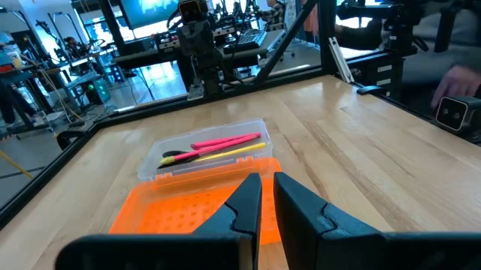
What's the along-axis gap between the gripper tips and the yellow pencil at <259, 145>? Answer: roughly 316 mm
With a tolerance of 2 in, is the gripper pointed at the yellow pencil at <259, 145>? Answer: no
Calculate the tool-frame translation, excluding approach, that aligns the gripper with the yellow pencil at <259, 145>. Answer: 20 mm right, 110 mm down
